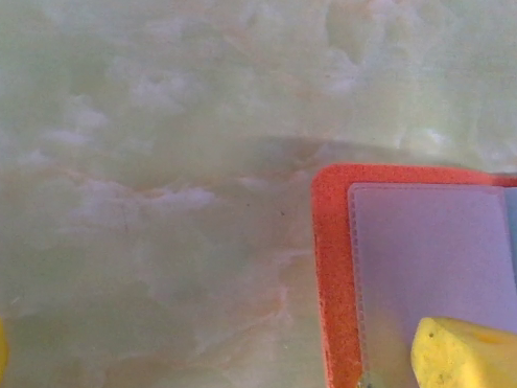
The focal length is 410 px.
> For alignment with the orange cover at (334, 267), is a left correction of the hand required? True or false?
False.
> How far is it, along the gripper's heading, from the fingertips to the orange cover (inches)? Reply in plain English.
Along the tool axis, the orange cover sits beyond the tool tip by 1 inch.
